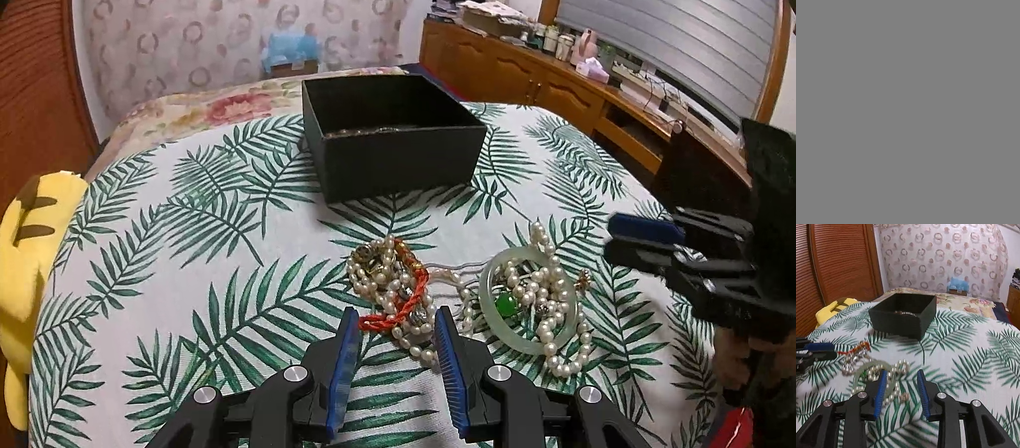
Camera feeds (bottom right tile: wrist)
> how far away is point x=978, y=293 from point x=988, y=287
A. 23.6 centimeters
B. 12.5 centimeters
A. 23.6 centimeters
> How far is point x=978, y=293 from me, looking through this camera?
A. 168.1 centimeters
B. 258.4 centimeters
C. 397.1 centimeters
A. 168.1 centimeters
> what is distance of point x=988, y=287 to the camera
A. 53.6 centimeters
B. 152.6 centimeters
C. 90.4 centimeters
B. 152.6 centimeters
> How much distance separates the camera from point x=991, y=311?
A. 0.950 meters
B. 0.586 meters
A. 0.950 meters
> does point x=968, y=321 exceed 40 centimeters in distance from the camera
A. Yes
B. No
B. No
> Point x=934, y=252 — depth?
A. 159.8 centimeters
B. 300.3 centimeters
A. 159.8 centimeters
